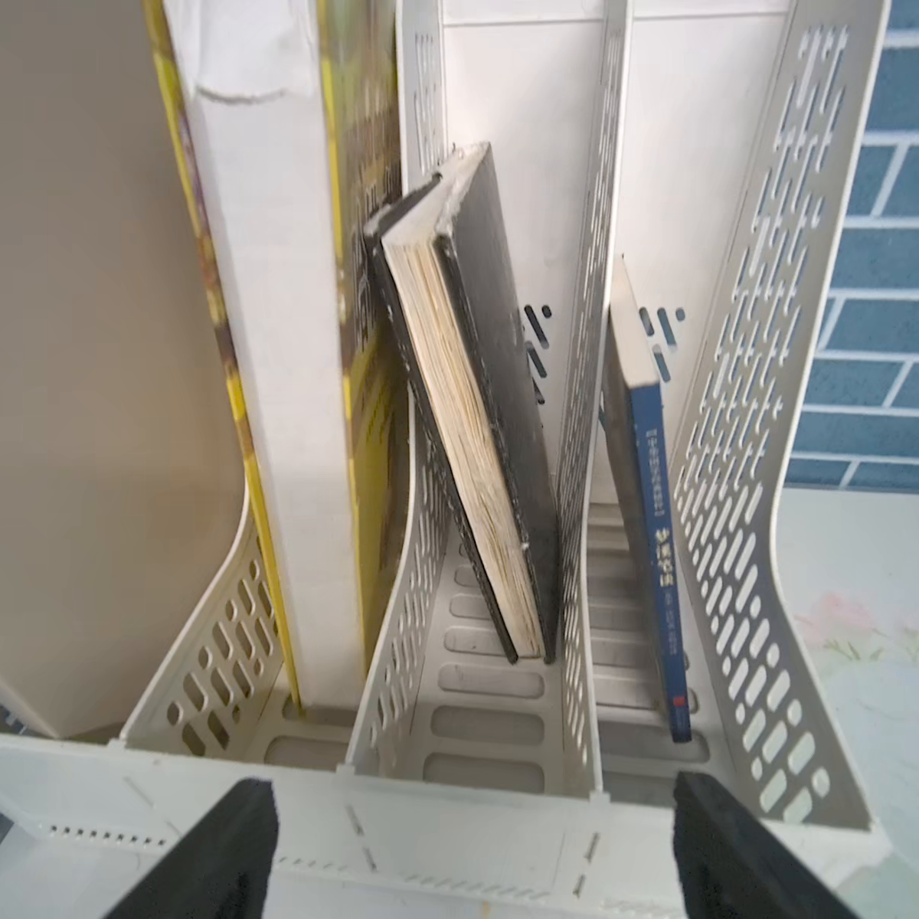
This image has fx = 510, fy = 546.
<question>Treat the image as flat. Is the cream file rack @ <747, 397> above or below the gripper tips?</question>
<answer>In the image, the cream file rack @ <747, 397> is above the gripper tips.</answer>
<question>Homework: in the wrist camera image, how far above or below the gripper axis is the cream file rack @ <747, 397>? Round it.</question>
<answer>1 centimetre up.</answer>
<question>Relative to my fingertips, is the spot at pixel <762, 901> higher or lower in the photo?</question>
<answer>In the photo, the spot at pixel <762, 901> appears lower than the fingertips.</answer>
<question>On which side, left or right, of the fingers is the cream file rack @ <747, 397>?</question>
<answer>It's right for the cream file rack @ <747, 397>.</answer>
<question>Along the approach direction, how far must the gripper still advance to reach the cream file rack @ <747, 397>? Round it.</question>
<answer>Approximately 19 centimetres.</answer>
